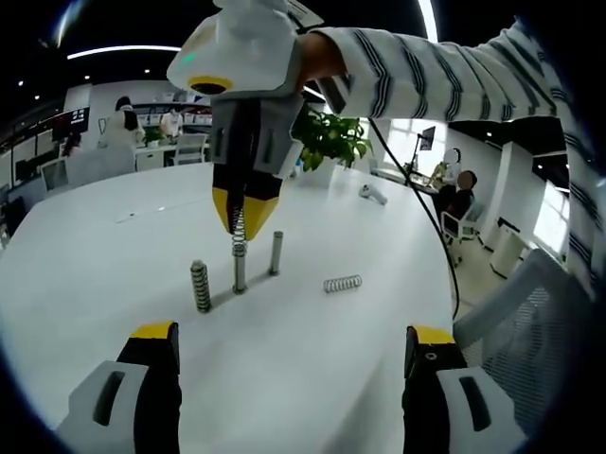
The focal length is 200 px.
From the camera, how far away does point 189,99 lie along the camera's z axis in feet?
13.717

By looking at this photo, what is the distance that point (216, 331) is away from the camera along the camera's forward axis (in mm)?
163

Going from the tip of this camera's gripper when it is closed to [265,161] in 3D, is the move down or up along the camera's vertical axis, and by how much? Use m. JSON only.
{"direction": "up", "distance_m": 0.115}

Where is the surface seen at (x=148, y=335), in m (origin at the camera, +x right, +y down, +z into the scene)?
(-0.069, 0.046, 0.064)

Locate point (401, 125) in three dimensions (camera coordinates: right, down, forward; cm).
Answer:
(274.6, -294.4, 423.2)

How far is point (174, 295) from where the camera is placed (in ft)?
0.614

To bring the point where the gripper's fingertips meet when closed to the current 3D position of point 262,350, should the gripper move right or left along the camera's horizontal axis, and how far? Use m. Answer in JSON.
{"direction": "left", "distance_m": 0.035}

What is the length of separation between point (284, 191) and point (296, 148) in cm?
51.4

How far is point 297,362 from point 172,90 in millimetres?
6543

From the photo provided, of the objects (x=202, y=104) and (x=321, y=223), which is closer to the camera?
(x=321, y=223)

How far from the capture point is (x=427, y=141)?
2069 millimetres

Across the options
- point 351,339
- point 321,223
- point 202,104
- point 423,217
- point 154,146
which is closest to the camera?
point 351,339

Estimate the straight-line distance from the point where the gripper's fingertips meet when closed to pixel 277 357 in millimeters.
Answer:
64

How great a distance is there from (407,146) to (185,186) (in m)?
5.324

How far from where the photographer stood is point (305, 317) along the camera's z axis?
20.0cm

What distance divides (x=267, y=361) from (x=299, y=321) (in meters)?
0.059

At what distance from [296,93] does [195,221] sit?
0.322 m

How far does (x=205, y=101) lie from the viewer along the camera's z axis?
4426mm

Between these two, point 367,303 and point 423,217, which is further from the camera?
point 423,217

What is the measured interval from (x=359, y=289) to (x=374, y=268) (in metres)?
0.072

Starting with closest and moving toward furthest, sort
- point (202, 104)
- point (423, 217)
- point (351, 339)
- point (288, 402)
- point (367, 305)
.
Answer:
point (288, 402) < point (351, 339) < point (367, 305) < point (423, 217) < point (202, 104)

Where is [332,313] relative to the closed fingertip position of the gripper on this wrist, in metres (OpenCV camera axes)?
(0.035, 0.028, 0.094)

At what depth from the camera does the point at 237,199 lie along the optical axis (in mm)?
172

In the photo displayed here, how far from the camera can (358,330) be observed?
19.0 cm

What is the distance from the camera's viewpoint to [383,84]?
129 millimetres

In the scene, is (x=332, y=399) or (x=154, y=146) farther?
(x=154, y=146)

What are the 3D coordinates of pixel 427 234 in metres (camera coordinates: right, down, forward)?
(0.393, -0.005, 0.516)
